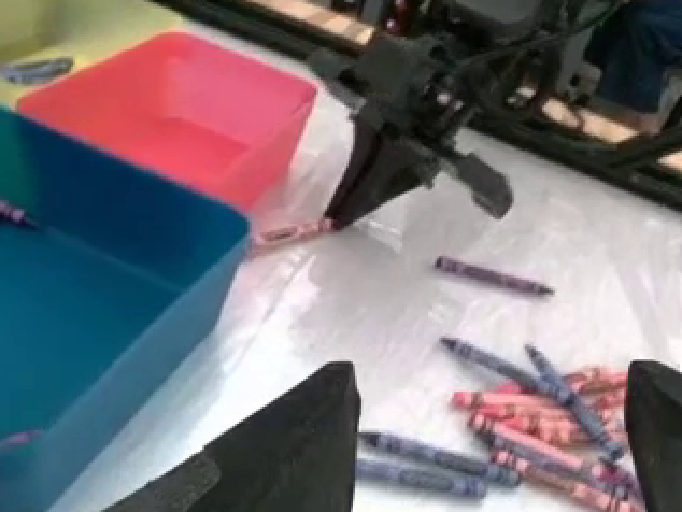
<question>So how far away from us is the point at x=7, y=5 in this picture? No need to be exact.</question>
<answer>Approximately 56 centimetres.</answer>
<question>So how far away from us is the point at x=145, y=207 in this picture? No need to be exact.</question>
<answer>Approximately 43 centimetres.</answer>
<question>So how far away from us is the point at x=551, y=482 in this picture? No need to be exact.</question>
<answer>Approximately 38 centimetres.</answer>
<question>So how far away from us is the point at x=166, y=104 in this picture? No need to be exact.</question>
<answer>Approximately 59 centimetres.</answer>
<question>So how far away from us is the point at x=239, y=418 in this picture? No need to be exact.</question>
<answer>Approximately 38 centimetres.</answer>
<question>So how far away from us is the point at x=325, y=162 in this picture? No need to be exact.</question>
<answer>Approximately 61 centimetres.</answer>
